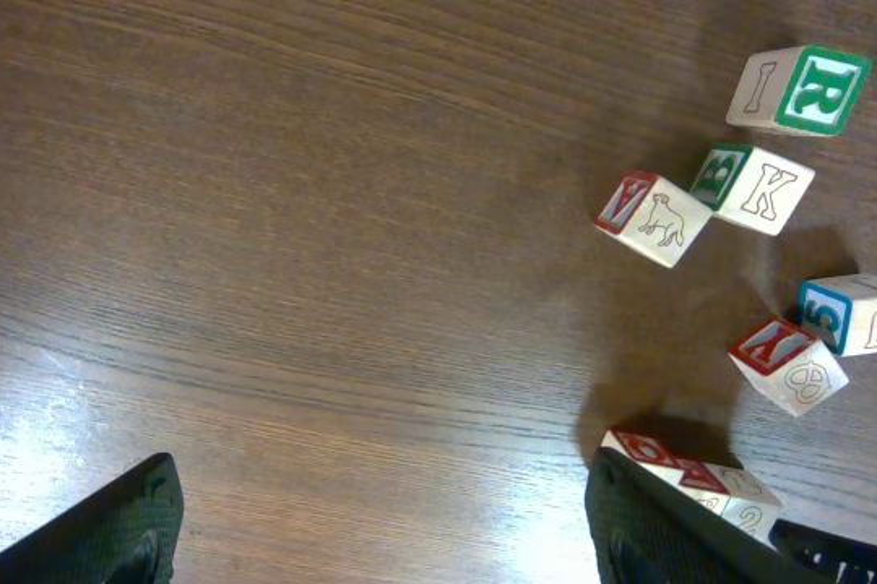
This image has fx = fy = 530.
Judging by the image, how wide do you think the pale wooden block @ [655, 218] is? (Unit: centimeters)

3.9 cm

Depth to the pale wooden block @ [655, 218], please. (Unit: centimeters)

22.2 cm

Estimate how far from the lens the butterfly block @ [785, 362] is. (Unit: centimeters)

24.5 cm

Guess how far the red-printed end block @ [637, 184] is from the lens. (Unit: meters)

0.230 m

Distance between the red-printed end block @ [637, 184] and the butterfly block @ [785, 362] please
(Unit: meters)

0.113 m

